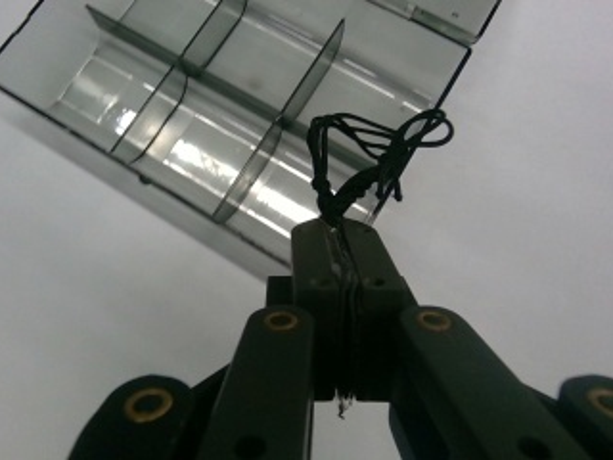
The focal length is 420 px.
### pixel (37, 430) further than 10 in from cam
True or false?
false

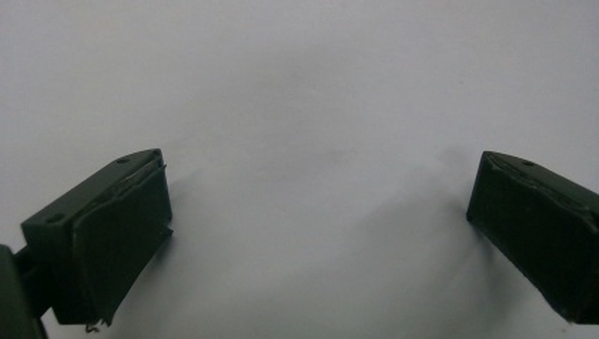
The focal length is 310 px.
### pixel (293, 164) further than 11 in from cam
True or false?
false

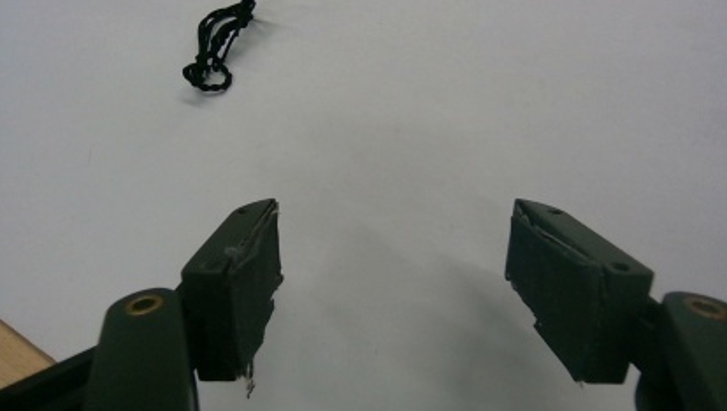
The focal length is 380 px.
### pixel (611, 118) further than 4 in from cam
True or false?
true

